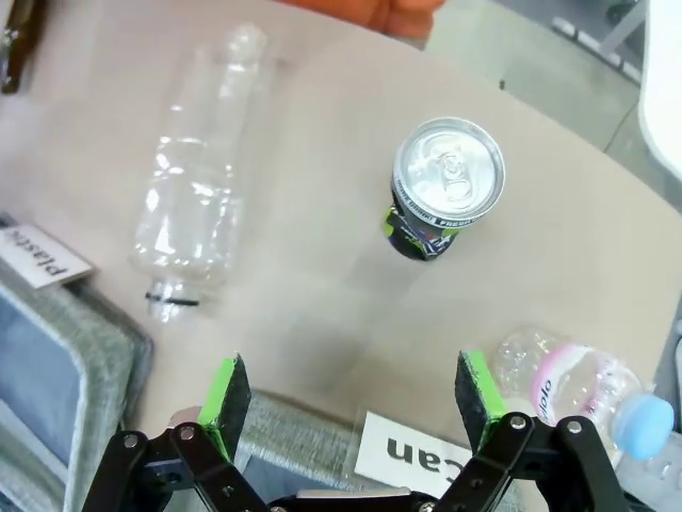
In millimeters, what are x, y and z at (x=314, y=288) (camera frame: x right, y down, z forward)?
(-21, 19, 309)

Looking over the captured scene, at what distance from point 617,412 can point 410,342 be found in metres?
0.176

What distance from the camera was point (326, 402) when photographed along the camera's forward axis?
30.2cm

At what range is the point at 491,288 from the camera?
30.4 centimetres

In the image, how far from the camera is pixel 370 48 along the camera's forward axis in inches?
12.72

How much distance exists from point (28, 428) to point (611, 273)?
2.061 ft

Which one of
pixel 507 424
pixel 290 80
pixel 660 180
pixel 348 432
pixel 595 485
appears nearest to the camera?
pixel 595 485

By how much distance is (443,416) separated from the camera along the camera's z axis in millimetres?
298

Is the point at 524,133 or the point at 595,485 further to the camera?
the point at 524,133

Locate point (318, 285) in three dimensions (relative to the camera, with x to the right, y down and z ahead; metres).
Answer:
(-0.019, 0.017, 0.309)

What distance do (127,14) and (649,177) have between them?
1631mm

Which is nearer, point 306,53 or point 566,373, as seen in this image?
point 566,373

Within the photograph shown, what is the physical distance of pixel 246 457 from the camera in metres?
0.293

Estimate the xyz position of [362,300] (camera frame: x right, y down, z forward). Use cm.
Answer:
(1.7, 2.8, 30.7)

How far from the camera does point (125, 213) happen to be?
32.1 centimetres

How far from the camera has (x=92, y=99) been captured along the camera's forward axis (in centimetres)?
33.1

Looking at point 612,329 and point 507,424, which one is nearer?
point 507,424

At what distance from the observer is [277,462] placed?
21.1 cm

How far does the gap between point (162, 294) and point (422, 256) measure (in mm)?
210

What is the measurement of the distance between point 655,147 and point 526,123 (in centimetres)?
18.5

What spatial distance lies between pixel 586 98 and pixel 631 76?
33.1 cm

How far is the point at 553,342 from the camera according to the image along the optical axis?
298mm

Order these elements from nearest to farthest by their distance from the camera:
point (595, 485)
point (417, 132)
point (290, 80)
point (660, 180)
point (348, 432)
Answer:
point (595, 485) → point (417, 132) → point (348, 432) → point (290, 80) → point (660, 180)
